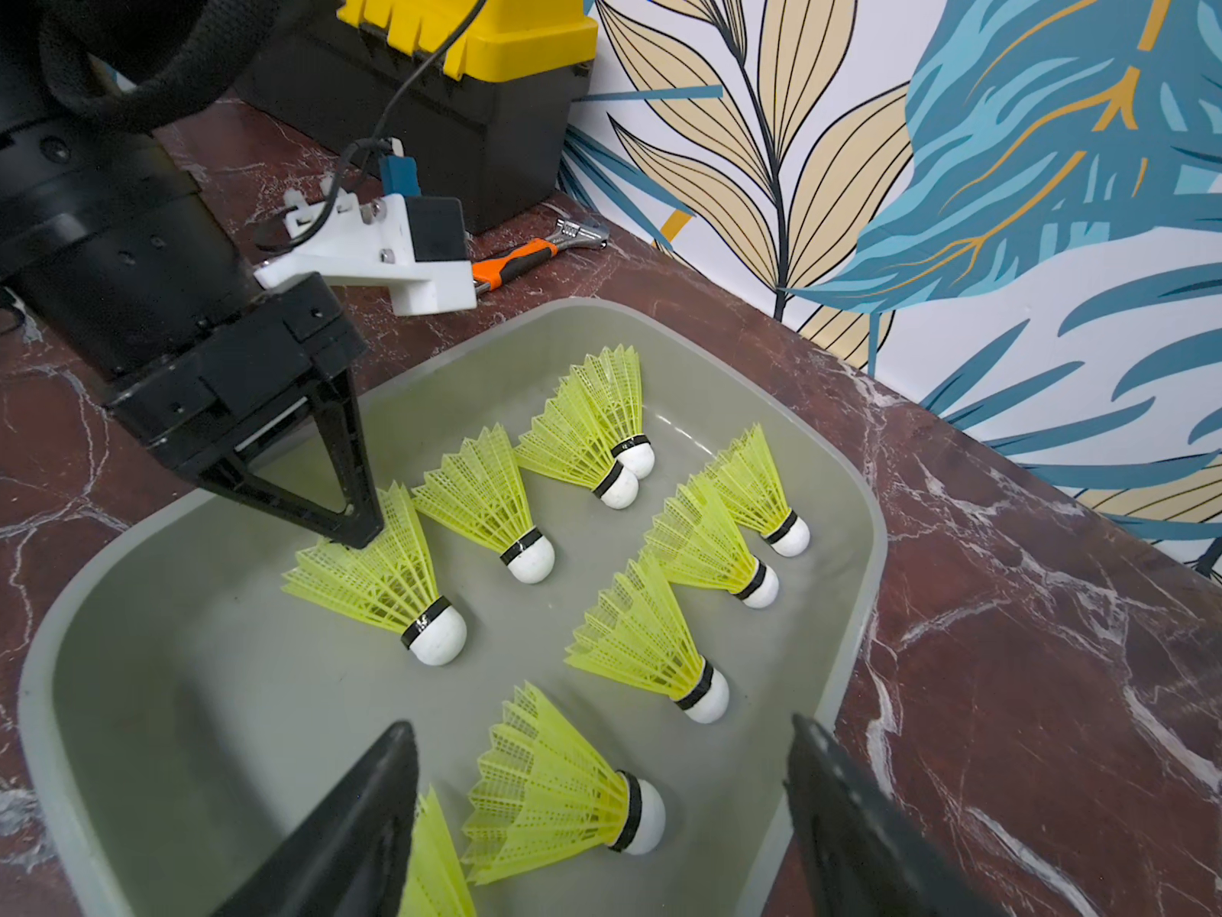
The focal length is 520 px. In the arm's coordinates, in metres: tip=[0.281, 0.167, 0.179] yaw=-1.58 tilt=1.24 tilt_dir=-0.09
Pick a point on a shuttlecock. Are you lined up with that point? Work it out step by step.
Shuttlecock: at (563, 785)
Where the gripper would land if lowered straight down: (516, 858)
Offset right in the picture ≈ 0.014 m
Offset up in the picture ≈ 0.021 m
Picture right, in the arm's axes = (cos(yaw), sin(yaw)) = (cos(-1.58), sin(-1.58)) = (-0.009, -1.000)
Picture up, in the arm's axes = (-sin(yaw), cos(yaw)) = (1.000, -0.009)
Move = offset right × picture right + offset up × picture up = 0.014 × (-0.009, -1.000) + 0.021 × (1.000, -0.009) = (0.021, -0.014) m
Goal = tip + move = (0.281, 0.167) + (0.021, -0.014) = (0.302, 0.153) m
Length of the move = √(0.021² + (-0.014)²) = 0.025 m
Lined up (within 0.02 m)? 0.025 ≥ 0.02, so no
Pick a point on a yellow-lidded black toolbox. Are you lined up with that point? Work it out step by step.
Yellow-lidded black toolbox: at (482, 46)
Where the gripper would land if lowered straight down: (516, 858)
Offset right in the picture ≈ -0.096 m
Offset up in the picture ≈ 0.427 m
Picture right, in the arm's axes = (cos(yaw), sin(yaw)) = (cos(-1.58), sin(-1.58)) = (-0.009, -1.000)
Picture up, in the arm's axes = (-sin(yaw), cos(yaw)) = (1.000, -0.009)
Move = offset right × picture right + offset up × picture up = -0.096 × (-0.009, -1.000) + 0.427 × (1.000, -0.009) = (0.428, 0.092) m
Goal = tip + move = (0.281, 0.167) + (0.428, 0.092) = (0.709, 0.259) m
Length of the move = √(0.428² + 0.092²) = 0.438 m
Lined up (within 0.02 m)? 0.438 ≥ 0.02, so no
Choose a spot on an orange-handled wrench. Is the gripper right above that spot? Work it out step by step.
Orange-handled wrench: at (518, 257)
Where the gripper would land if lowered straight down: (516, 858)
Offset right in the picture ≈ -0.050 m
Offset up in the picture ≈ 0.413 m
Picture right, in the arm's axes = (cos(yaw), sin(yaw)) = (cos(-1.58), sin(-1.58)) = (-0.009, -1.000)
Picture up, in the arm's axes = (-sin(yaw), cos(yaw)) = (1.000, -0.009)
Move = offset right × picture right + offset up × picture up = -0.050 × (-0.009, -1.000) + 0.413 × (1.000, -0.009) = (0.413, 0.046) m
Goal = tip + move = (0.281, 0.167) + (0.413, 0.046) = (0.694, 0.213) m
Length of the move = √(0.413² + 0.046²) = 0.416 m
Lined up (within 0.02 m)? 0.416 ≥ 0.02, so no
